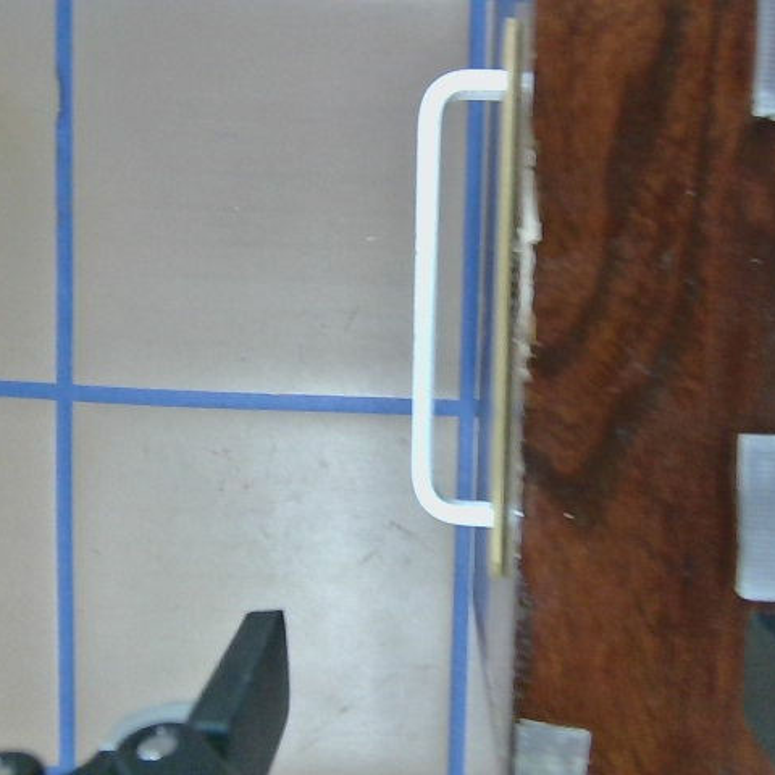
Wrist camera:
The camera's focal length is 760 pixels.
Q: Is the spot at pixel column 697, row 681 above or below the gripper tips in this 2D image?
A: Below
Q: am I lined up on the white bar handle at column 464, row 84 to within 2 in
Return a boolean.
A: False
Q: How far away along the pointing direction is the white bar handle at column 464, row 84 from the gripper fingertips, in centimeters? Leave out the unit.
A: 14.0
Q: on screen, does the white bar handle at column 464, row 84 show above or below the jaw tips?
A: Above
